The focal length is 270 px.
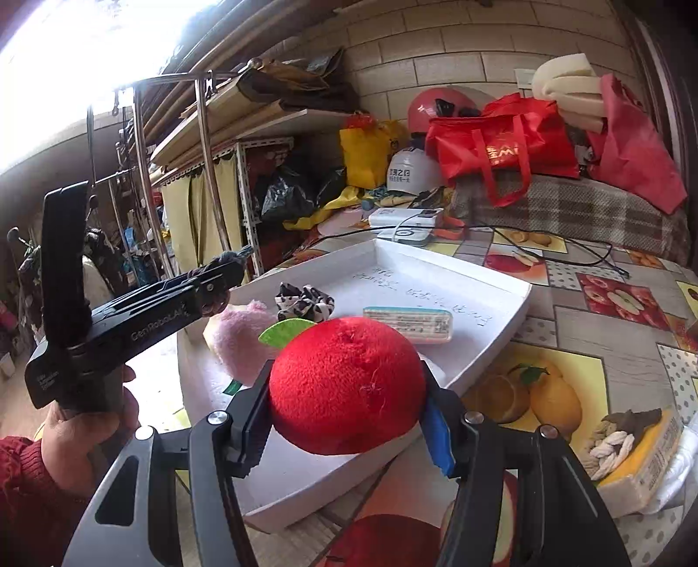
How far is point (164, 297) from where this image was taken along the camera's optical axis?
0.124m

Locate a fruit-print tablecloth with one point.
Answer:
(611, 323)

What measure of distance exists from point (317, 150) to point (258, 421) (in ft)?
4.184

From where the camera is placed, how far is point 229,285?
19.3cm

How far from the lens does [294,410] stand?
8.6 cm

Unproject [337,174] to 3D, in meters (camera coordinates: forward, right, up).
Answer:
(0.891, -0.029, 0.430)

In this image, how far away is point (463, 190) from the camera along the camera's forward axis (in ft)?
2.037

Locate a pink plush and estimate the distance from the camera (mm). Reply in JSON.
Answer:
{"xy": [238, 340], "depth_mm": 200}

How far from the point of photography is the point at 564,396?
149mm

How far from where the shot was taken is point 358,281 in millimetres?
364

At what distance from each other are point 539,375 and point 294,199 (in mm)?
933

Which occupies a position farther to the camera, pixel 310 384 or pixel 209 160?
pixel 209 160

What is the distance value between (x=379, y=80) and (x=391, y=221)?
812 mm

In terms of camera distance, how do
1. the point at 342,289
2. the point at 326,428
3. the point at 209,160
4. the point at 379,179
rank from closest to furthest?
the point at 326,428 < the point at 342,289 < the point at 209,160 < the point at 379,179

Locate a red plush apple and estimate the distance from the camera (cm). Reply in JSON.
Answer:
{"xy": [347, 384], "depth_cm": 8.6}

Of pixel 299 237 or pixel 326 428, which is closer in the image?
pixel 326 428

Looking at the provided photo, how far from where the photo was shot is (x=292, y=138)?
1046 mm

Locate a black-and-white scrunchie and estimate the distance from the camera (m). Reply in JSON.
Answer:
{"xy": [306, 303], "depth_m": 0.241}

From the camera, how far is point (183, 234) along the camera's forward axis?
1.368 meters

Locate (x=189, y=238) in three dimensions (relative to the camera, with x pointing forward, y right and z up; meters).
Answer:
(1.349, -0.909, 0.332)

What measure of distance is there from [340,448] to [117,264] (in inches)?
75.62
